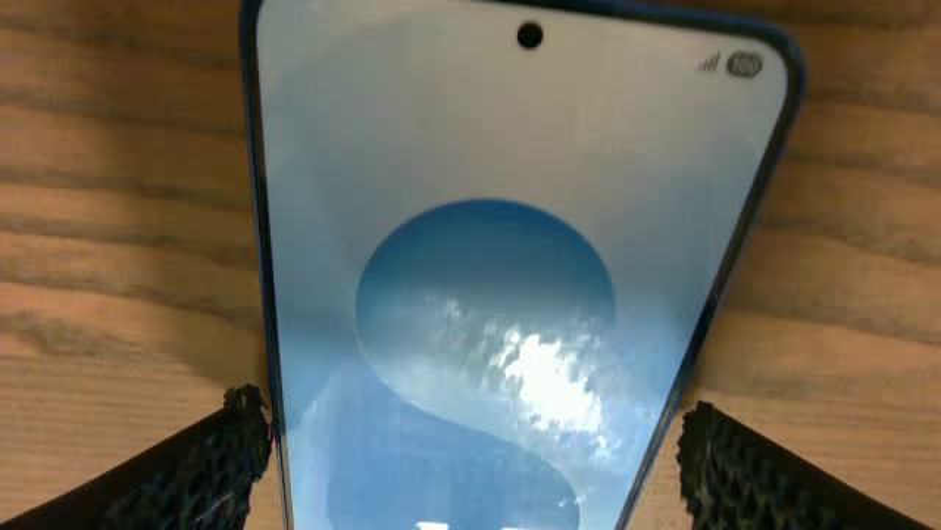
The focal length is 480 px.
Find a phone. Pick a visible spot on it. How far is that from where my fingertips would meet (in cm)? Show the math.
Where the fingertips would meet: pixel (469, 434), depth ≈ 9.5 cm
Phone: pixel (515, 149), depth ≈ 7.0 cm
Forward = object depth − fingertip depth = 7.0 − 9.5 = -2.5 cm
Right of the fingertips ≈ 0.7 cm
Down from the fingertips ≈ -5.1 cm
Distance = √(forward² + right² + down²) = √((-2.5)² + 0.7² + (-5.1)²) = 5.7 cm
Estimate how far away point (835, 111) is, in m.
0.073
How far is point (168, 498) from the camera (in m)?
0.074
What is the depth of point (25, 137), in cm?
7.5
